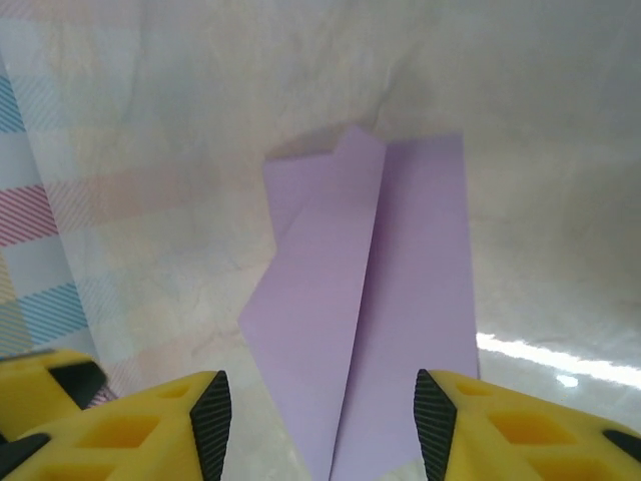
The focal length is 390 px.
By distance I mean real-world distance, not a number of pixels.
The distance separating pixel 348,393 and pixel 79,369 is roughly 0.136 m.
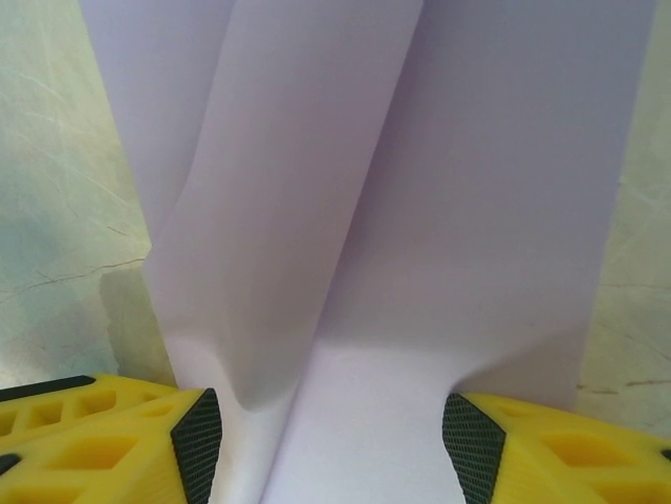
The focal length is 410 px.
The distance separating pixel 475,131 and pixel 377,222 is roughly 0.024 m.
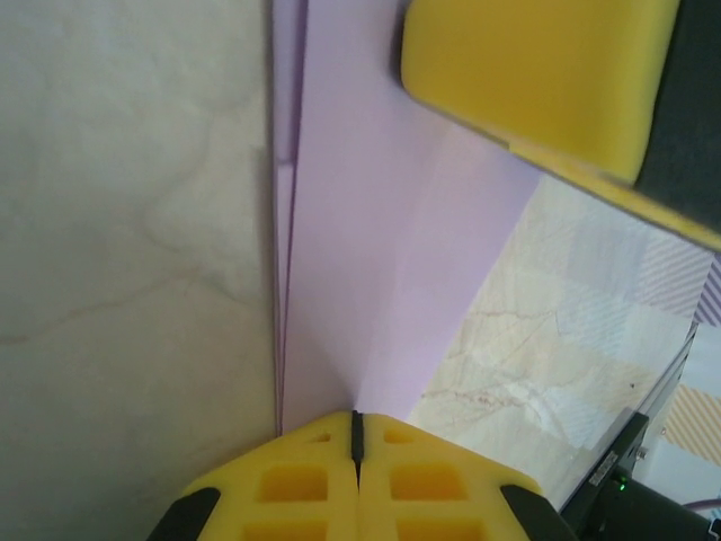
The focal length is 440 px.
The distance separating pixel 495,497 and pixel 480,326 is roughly 0.068 m.
